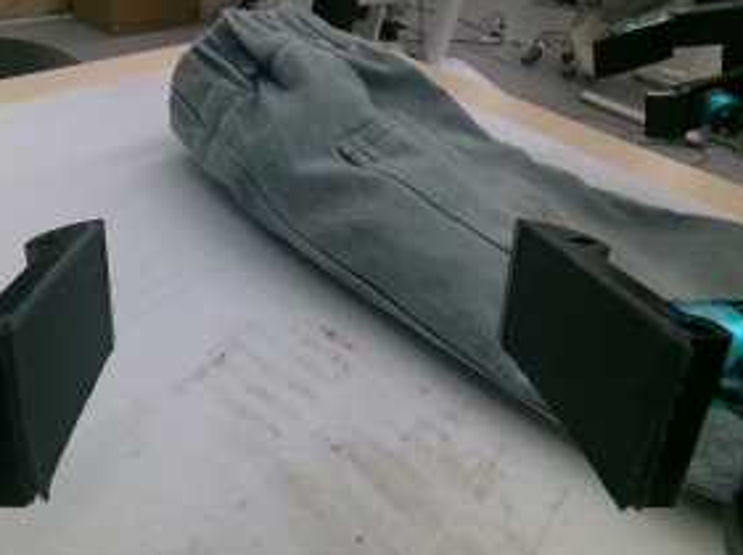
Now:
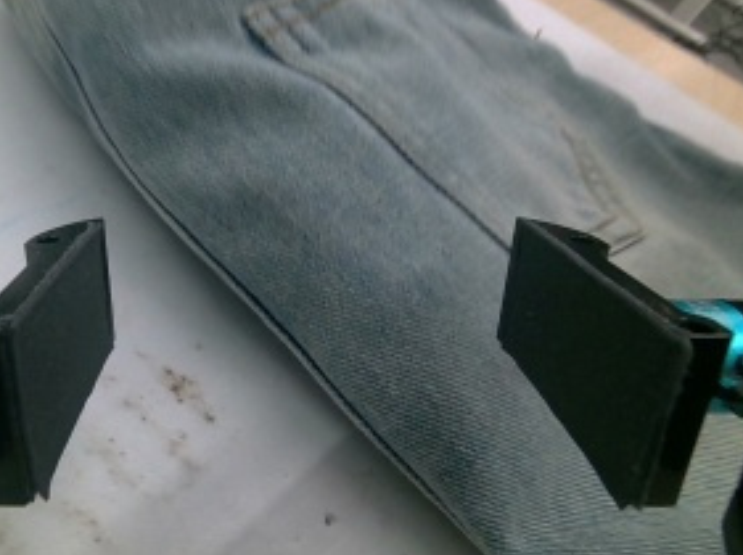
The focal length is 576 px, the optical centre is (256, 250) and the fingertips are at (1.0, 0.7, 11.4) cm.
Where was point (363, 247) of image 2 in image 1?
[419, 245]
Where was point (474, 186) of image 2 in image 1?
[473, 217]
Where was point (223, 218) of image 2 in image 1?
[345, 242]
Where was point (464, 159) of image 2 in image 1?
[465, 205]
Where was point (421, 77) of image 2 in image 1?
[435, 168]
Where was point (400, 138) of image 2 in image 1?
[429, 196]
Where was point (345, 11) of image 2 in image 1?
[388, 139]
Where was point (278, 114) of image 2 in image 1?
[366, 190]
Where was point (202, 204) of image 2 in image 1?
[333, 237]
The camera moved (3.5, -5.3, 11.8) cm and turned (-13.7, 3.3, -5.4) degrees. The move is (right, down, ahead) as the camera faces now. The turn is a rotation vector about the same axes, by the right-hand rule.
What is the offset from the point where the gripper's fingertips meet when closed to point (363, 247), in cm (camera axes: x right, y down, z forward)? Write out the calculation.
In image 1: (419, 245)
Lens distortion: small
With the camera's turn undone = (419, 245) rotated by (13.7, -3.3, 5.4) degrees = (394, 120)
Shift in y = 120 - 247 = -127 px
Pixels from centre = 120 - 250 = -130 px
Depth = (focal length * move down - pixels from centre * move ahead) / shift = (576 * (-5.3) - (-130) * 11.8) / (-127) = (-3052.8 - (-1534)) / (-127) = -1518.8 / (-127) = 12.0 cm
Right of the camera = (x - centre x) * depth / focal length = (363 - 256) * 12.0 / 576 = 2.2 cm
Down from the camera = (y - centre y) * depth / focal length = (247 - 250) * 12.0 / 576 = -0.1 cm
Offset = (right, down, depth) - fingertips = (2.2, -0.1, 12.0) - (1.0, 0.7, 11.4) = (1.2, -0.8, 0.6) cm
Would closing now pinch that exact spot? maybe
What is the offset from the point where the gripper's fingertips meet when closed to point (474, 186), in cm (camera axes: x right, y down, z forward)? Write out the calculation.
In image 1: (473, 217)
Lens distortion: small
With the camera's turn undone = (473, 217) rotated by (13.7, -3.3, 5.4) degrees = (452, 96)
Shift in y = 96 - 186 = -90 px
Pixels from centre = 96 - 250 = -154 px
Depth = (focal length * move down - pixels from centre * move ahead) / shift = (576 * (-5.3) - (-154) * 11.8) / (-90) = (-3052.8 - (-1817.2)) / (-90) = -1235.6 / (-90) = 13.7 cm
Right of the camera = (x - centre x) * depth / focal length = (474 - 256) * 13.7 / 576 = 5.2 cm
Down from the camera = (y - centre y) * depth / focal length = (186 - 250) * 13.7 / 576 = -1.5 cm
Offset = (right, down, depth) - fingertips = (5.2, -1.5, 13.7) - (1.0, 0.7, 11.4) = (4.2, -2.2, 2.3) cm
Would closing now pinch that exact spot? no
